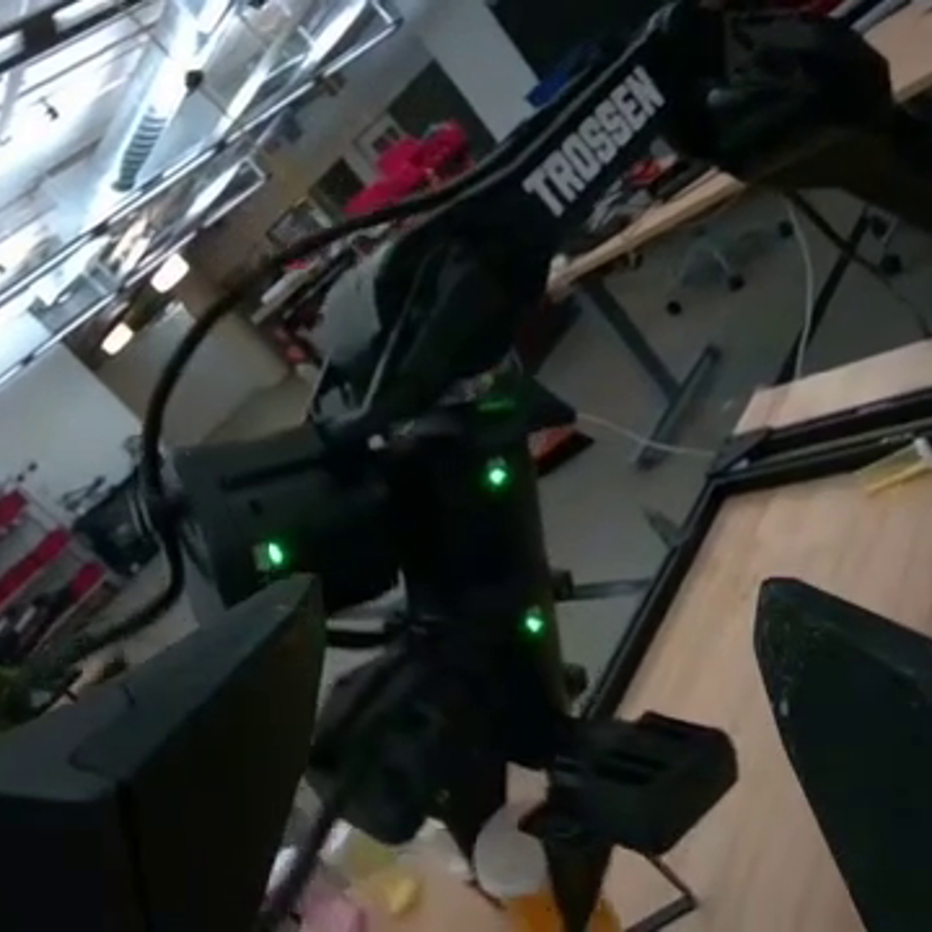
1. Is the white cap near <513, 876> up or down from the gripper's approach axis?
down
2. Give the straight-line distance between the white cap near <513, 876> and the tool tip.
about 0.249 m
